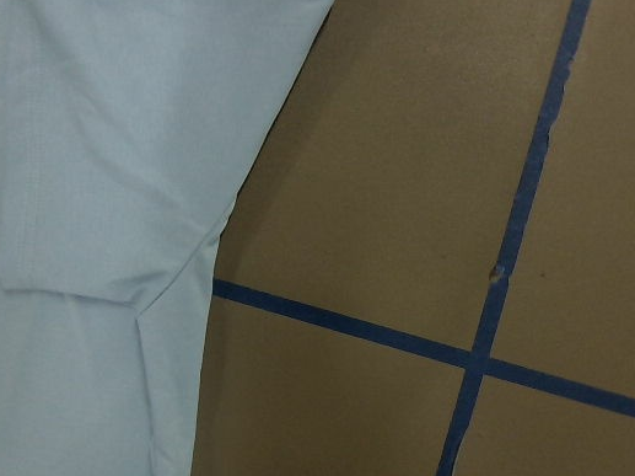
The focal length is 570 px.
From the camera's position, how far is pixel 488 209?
0.32 meters

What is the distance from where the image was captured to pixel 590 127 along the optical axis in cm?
31.8

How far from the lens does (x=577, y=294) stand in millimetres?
316

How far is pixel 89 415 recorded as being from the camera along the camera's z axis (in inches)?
12.82

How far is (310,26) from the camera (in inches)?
12.82

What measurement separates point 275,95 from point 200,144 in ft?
0.17

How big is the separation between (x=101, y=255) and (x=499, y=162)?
9.16 inches

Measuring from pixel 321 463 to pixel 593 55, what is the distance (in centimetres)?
27.4

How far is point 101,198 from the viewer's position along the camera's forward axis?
327 mm

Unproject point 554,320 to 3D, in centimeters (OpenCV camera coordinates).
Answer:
(13.0, 4.5, 31.6)

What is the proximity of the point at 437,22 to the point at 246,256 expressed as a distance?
0.17 m

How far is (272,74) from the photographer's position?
327 mm

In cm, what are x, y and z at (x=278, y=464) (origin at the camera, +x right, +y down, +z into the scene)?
(-2.2, 12.8, 32.2)

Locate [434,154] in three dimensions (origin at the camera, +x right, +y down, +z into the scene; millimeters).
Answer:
(66, -47, 323)

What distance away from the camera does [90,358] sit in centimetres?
32.6

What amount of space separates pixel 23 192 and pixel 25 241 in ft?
0.10

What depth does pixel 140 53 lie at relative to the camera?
0.33 metres

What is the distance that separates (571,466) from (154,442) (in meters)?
0.23
